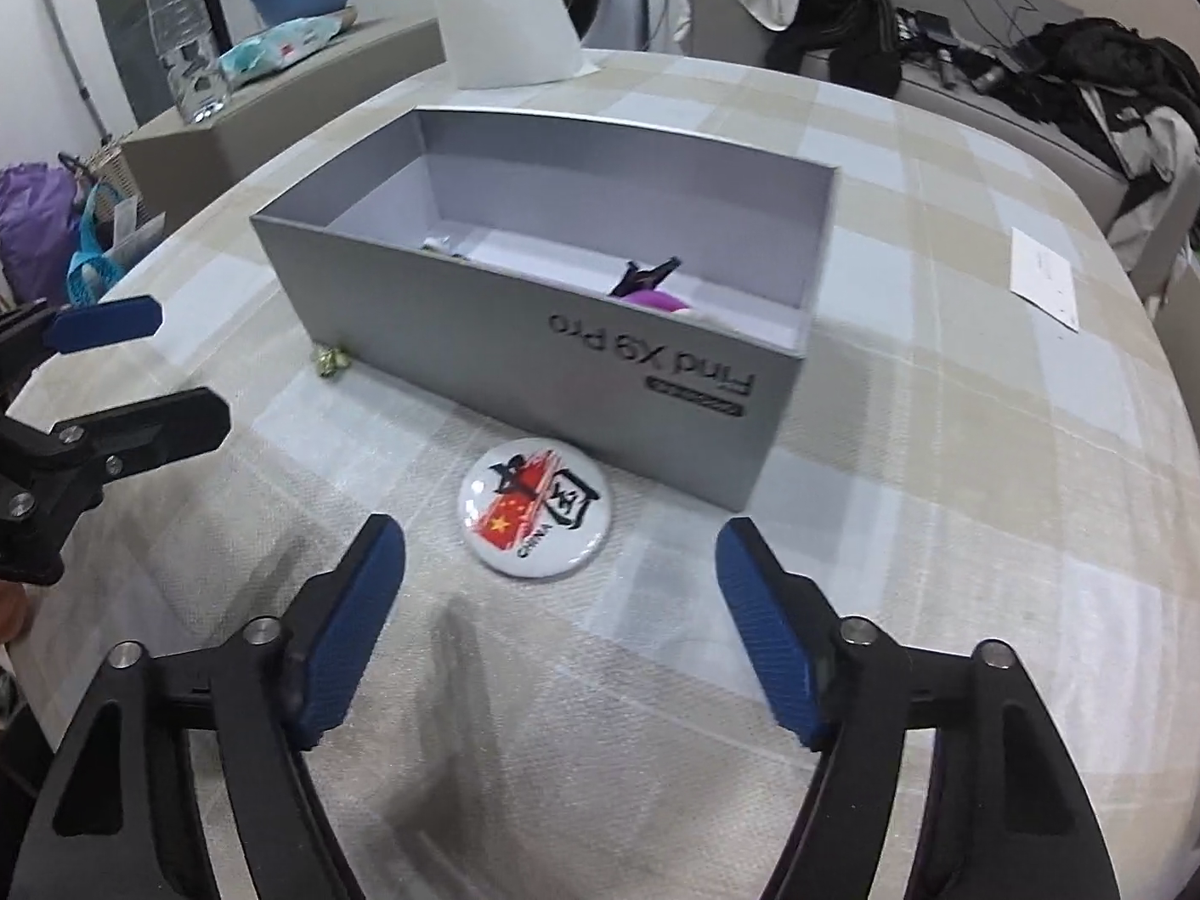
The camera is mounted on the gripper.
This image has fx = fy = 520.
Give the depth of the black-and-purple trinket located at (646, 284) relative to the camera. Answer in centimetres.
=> 15.8 cm
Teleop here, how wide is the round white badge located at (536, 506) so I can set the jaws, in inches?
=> 1.7 in
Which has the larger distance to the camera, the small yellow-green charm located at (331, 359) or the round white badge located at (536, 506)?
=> the small yellow-green charm
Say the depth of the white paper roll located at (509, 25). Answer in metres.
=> 0.370 m
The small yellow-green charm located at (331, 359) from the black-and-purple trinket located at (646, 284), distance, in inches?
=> 4.7 in
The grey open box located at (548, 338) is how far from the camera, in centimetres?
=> 12.5 cm
